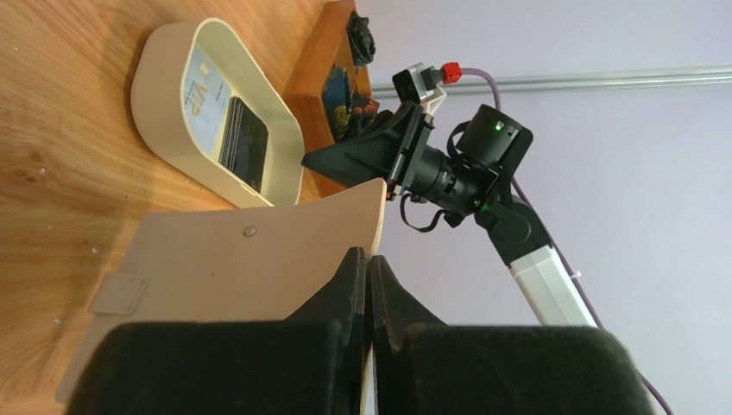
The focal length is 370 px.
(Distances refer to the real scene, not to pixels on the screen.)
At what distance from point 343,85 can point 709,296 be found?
0.867m

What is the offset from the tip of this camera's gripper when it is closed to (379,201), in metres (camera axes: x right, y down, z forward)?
(0.004, -0.023, 0.018)

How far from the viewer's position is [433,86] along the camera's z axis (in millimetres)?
410

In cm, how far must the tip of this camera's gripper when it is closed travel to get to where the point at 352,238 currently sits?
1.6

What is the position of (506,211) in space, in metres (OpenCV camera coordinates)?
(0.144, 0.000, 0.402)

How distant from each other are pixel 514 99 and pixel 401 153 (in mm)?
665

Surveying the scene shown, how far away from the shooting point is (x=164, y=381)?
3.1cm

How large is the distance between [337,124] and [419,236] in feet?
1.648

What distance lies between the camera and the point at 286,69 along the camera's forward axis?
460mm

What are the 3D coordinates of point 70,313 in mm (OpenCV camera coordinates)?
(-163, 55, 198)

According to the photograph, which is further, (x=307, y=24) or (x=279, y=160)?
(x=307, y=24)

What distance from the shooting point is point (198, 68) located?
27.9cm

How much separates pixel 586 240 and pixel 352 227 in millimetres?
833

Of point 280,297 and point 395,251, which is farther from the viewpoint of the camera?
point 395,251

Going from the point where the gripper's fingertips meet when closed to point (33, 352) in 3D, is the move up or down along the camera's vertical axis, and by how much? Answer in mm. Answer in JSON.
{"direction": "down", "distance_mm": 50}

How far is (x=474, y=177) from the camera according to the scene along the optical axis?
0.427m

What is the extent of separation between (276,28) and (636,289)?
864mm

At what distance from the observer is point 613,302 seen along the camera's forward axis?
2.635ft

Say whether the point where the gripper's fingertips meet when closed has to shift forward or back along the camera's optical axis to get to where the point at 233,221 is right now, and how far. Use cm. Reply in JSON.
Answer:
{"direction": "forward", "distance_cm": 5.2}

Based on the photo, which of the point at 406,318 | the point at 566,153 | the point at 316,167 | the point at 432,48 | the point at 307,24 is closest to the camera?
the point at 406,318

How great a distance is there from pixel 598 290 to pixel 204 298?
34.31 inches

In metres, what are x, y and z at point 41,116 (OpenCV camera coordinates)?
(-0.165, -0.047, 0.183)

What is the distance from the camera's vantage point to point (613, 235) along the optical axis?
825 mm

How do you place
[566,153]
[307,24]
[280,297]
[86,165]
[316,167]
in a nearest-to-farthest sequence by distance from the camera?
[280,297]
[86,165]
[316,167]
[307,24]
[566,153]

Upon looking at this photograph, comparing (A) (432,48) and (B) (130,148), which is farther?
(A) (432,48)

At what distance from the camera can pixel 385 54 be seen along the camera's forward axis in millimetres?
835

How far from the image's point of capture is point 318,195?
1.900ft
